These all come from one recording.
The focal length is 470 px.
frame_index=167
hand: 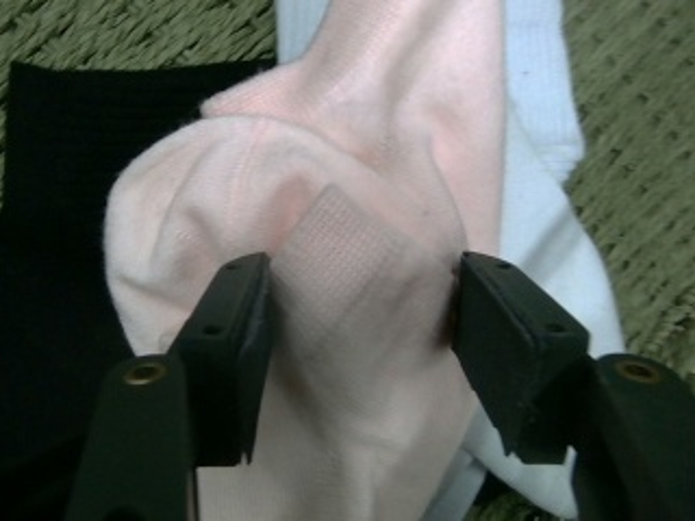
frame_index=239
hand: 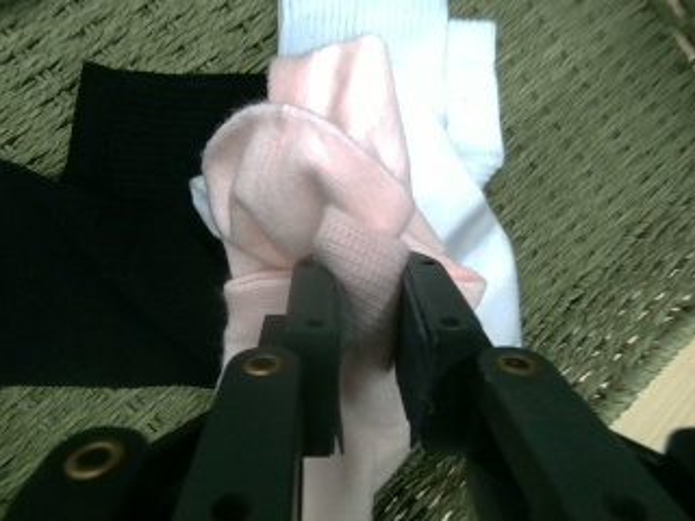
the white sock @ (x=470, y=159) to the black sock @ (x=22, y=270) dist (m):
0.178
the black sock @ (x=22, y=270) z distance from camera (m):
0.155
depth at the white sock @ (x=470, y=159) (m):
0.206
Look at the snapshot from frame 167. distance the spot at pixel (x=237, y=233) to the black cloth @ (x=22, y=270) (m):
0.059
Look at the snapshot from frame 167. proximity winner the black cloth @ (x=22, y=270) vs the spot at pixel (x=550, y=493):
black cloth @ (x=22, y=270)
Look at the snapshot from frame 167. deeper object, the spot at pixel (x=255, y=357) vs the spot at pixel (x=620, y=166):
spot at pixel (x=620, y=166)
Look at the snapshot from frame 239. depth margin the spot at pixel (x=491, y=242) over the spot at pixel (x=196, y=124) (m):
0.028
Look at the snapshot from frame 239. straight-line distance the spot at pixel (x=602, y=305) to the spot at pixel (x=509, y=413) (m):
0.176
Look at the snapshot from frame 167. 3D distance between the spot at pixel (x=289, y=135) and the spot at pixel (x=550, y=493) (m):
0.119
